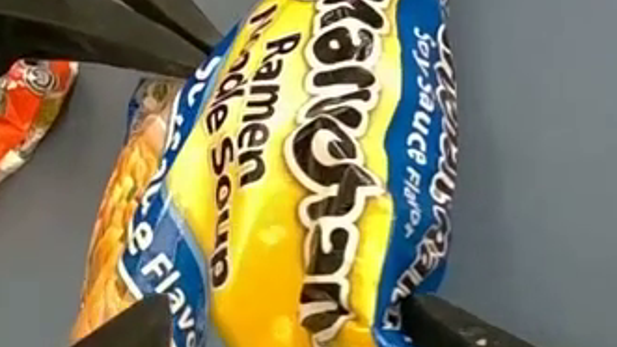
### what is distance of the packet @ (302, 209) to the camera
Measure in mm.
Roughly 102 mm.

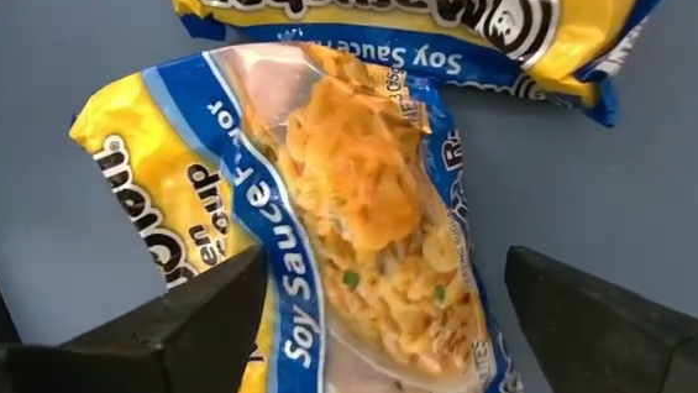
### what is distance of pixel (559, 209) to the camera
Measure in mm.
Roughly 107 mm.

